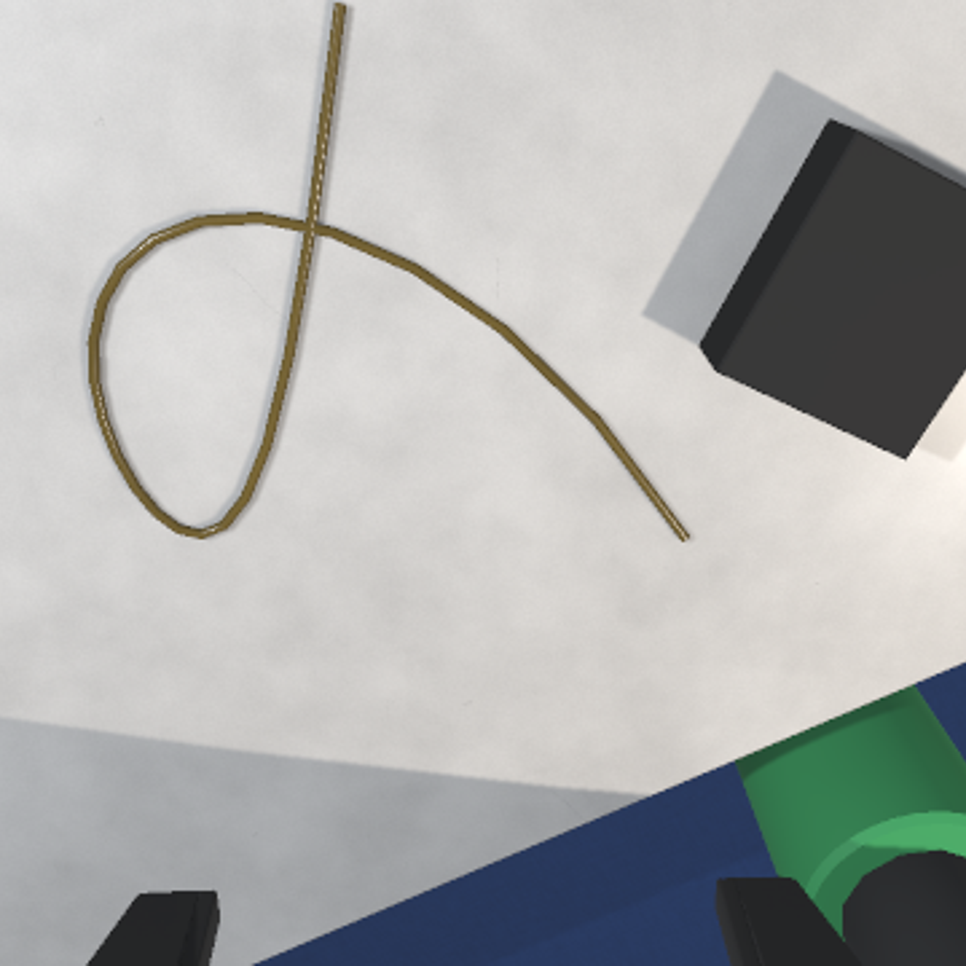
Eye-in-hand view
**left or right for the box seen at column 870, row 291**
Right.

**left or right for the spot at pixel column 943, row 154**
Right.

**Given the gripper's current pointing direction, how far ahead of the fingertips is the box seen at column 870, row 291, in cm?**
22.3 cm.

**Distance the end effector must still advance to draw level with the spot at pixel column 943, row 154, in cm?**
25.0 cm.

